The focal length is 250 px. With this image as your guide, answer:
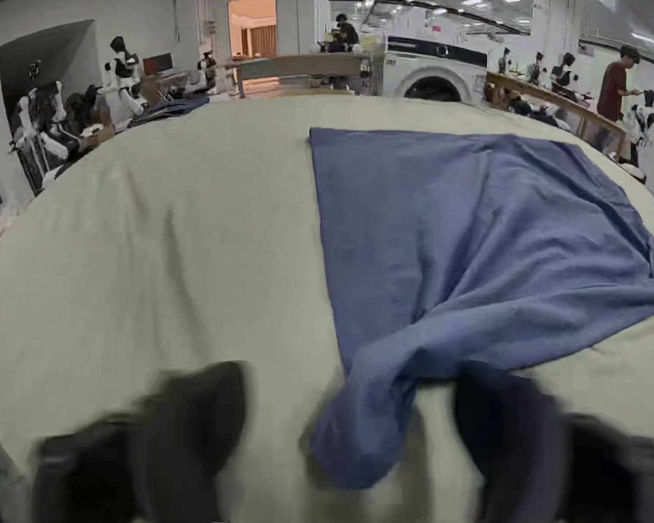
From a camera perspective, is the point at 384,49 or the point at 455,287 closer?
the point at 455,287

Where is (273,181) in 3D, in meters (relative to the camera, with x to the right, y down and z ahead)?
(-0.063, -0.093, 0.286)

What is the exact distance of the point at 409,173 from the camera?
0.28 metres

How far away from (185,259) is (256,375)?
120 mm

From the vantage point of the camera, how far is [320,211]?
9.39 inches

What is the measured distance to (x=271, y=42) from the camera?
4316 millimetres

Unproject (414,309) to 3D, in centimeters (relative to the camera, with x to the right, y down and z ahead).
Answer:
(5.8, 3.3, 16.3)

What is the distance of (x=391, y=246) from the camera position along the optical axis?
20.3 centimetres

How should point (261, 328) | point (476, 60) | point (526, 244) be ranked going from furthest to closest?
point (476, 60), point (526, 244), point (261, 328)

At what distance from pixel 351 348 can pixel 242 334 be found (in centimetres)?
6.8

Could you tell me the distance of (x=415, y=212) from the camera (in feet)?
0.76

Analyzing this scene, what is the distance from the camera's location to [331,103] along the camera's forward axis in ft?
2.12

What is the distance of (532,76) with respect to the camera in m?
2.92

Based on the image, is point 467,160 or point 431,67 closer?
point 467,160

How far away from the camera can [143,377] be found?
126mm

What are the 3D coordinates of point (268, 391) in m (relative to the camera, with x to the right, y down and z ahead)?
(-0.033, 0.073, 0.129)

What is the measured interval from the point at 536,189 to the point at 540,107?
4716mm

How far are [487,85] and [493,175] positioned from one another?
131.7 centimetres

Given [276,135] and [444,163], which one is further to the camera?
[276,135]

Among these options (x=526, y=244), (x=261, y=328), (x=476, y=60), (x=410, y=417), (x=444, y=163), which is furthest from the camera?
(x=476, y=60)

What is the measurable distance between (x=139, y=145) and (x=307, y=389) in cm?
64.9

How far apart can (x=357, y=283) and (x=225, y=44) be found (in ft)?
22.41

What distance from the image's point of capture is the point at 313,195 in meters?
0.26
